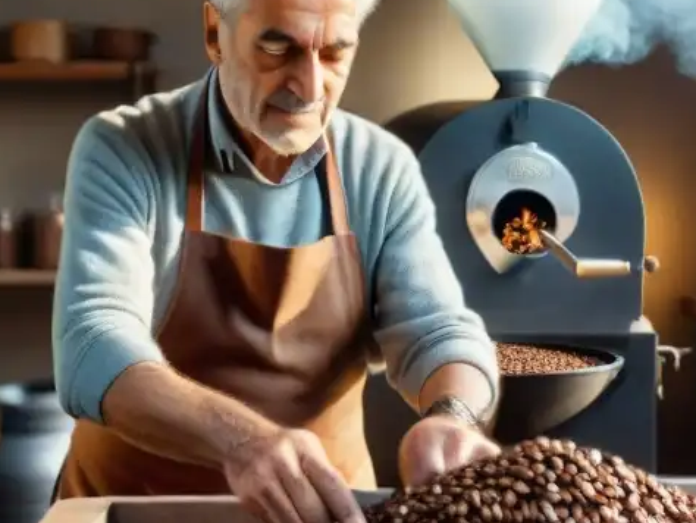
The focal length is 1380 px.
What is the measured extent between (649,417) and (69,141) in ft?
7.27

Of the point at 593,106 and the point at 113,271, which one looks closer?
the point at 113,271

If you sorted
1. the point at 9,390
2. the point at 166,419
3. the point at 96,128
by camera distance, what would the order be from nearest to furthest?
the point at 166,419, the point at 96,128, the point at 9,390

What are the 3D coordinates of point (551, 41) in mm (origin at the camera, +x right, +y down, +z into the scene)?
(481, -520, 3225)

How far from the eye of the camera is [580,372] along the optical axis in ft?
8.81

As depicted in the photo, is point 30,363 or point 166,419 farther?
point 30,363

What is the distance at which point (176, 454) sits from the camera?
5.07 feet

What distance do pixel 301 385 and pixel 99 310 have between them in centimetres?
41

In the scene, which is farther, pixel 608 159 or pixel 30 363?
pixel 30 363

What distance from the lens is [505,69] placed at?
3.22 m

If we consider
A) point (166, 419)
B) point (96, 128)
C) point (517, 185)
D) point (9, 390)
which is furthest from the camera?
point (9, 390)

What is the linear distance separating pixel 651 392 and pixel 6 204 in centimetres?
229

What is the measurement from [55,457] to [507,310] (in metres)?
1.45

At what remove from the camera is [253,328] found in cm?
196

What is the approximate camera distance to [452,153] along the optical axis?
3.01 metres

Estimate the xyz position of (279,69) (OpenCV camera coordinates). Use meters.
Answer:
(-0.08, -0.24, 1.70)

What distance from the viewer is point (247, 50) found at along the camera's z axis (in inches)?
67.4

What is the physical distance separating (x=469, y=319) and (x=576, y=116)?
1.27 metres

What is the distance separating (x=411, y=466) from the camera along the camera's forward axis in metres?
1.48

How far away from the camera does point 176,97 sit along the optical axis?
1.97m

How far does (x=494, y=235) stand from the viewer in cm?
302

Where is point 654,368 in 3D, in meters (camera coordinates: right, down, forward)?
(0.68, 0.24, 3.02)

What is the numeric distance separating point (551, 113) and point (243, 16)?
1.44 m
